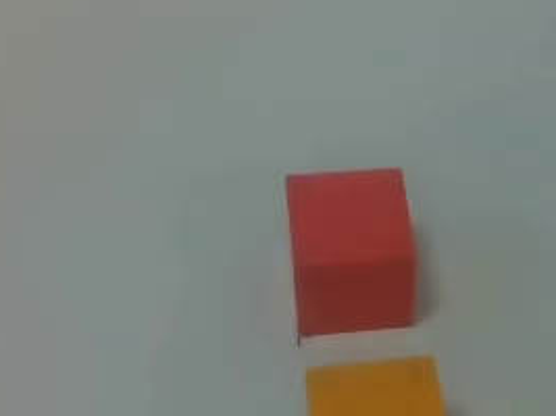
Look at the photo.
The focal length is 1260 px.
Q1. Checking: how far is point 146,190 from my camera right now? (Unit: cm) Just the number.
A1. 47.9

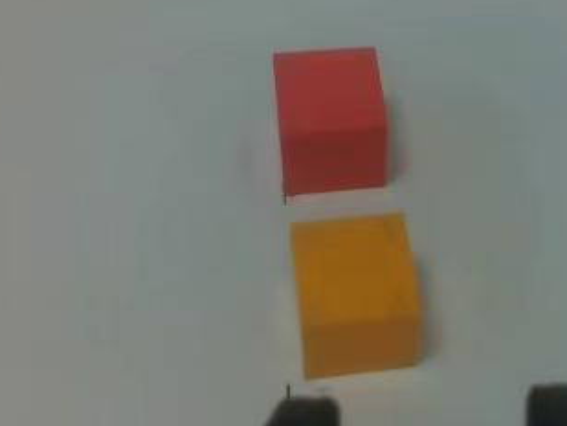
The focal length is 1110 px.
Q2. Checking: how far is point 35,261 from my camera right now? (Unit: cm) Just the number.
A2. 41.7

